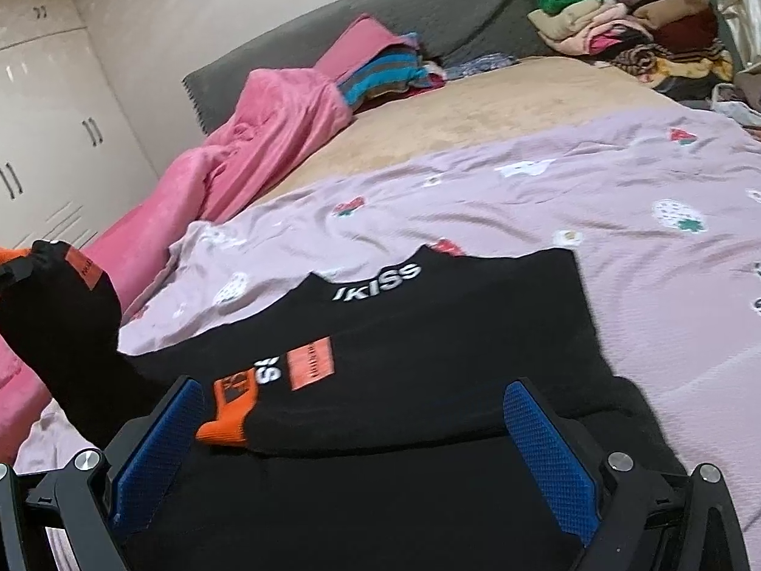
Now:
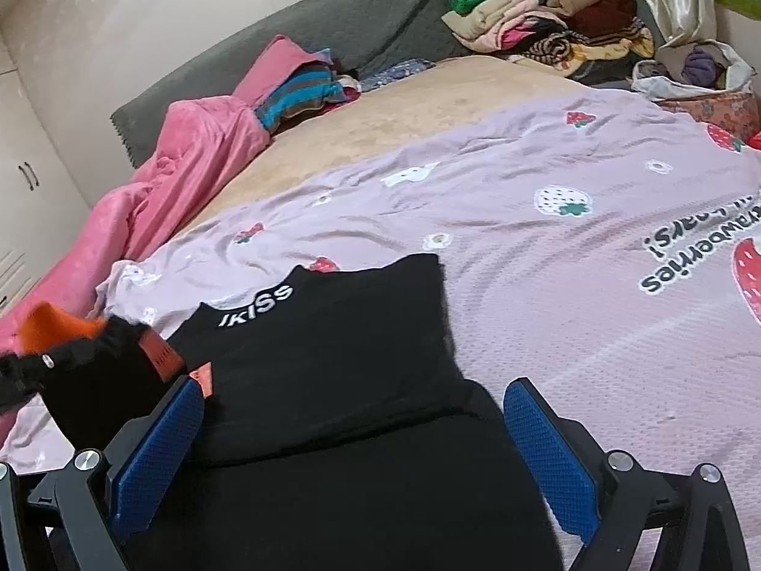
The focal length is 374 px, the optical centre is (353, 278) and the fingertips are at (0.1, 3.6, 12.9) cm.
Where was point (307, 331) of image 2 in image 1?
[440, 314]
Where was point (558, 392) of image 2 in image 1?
[694, 395]
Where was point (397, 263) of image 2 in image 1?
[533, 255]
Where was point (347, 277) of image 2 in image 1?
[480, 263]
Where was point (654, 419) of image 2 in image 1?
out of view
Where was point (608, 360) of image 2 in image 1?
[733, 369]
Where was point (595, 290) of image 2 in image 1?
[718, 305]
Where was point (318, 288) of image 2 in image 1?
[449, 271]
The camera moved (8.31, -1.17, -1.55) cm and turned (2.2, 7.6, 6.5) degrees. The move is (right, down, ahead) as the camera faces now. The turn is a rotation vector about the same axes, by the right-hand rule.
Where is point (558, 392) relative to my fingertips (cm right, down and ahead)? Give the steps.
Same point in image 1: (694, 395)
Lens distortion: too large to triangulate
Depth ≈ 19.9 cm
Right of the camera ≈ 12.7 cm
Down from the camera ≈ 7.1 cm
Offset = (right, down, depth) - fingertips = (12.7, 7.1, 19.9) - (0.1, 3.6, 12.9) = (12.6, 3.5, 7.0) cm
Between the fingers? no
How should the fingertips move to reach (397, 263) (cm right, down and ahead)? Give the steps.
Same point in image 1: (533, 255)
Lens distortion: too large to triangulate
Depth ≈ 36.4 cm
Right of the camera = (x - centre x) * depth / focal length = (397 - 353) * 36.4 / 374 = 4.3 cm
Down from the camera = (y - centre y) * depth / focal length = (263 - 278) * 36.4 / 374 = -1.5 cm
Offset = (right, down, depth) - fingertips = (4.3, -1.5, 36.4) - (0.1, 3.6, 12.9) = (4.2, -5.1, 23.5) cm
Between the fingers? no
